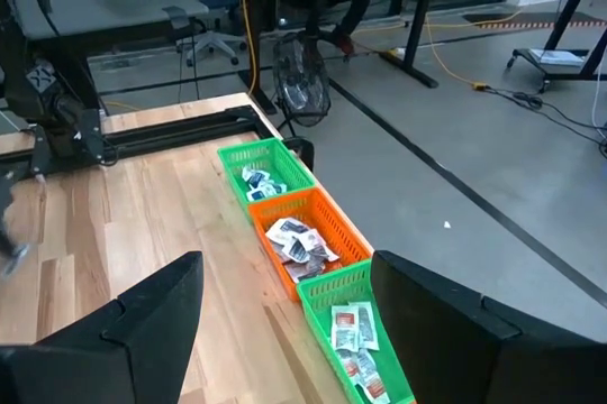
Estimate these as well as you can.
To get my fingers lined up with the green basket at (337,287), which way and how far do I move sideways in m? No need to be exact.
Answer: Right: 0.08m
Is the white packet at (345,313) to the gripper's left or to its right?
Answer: Right
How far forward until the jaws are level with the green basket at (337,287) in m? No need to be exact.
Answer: About 0.28m
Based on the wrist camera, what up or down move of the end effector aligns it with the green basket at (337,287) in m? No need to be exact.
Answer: Down: 0.19m
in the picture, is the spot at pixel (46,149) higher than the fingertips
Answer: Yes
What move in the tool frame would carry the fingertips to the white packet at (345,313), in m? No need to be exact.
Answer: Right: 0.09m, down: 0.22m and forward: 0.26m
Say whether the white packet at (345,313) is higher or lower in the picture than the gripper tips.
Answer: Lower
